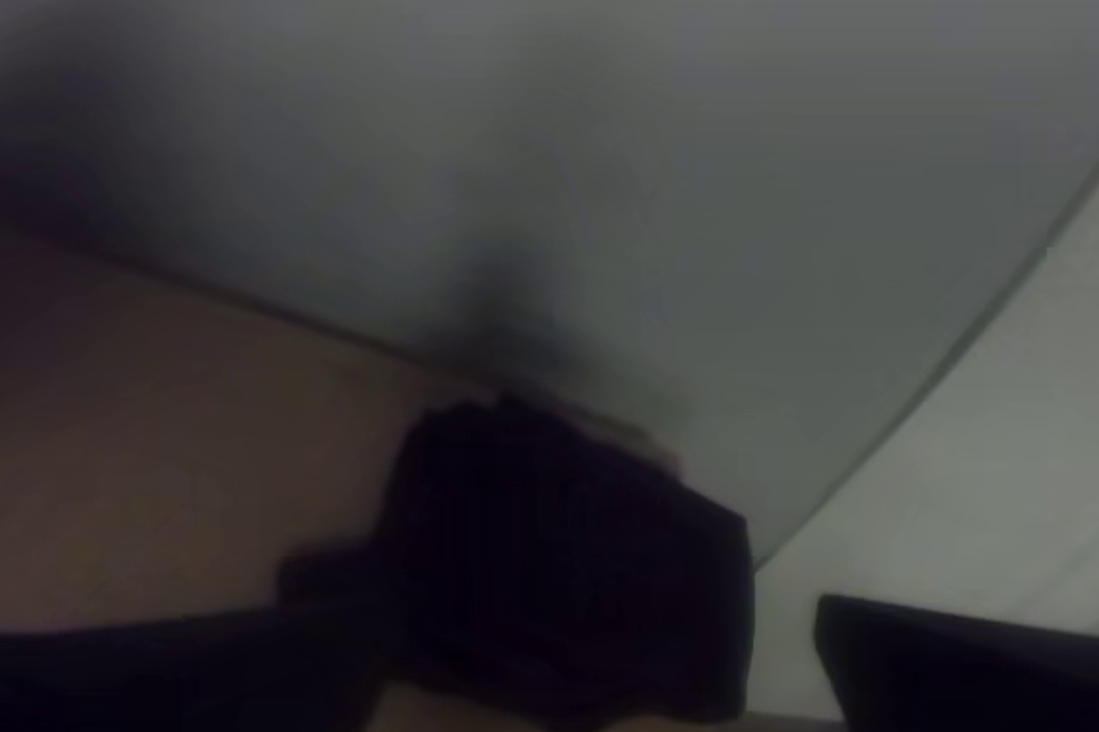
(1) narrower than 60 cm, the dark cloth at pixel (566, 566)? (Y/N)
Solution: Y
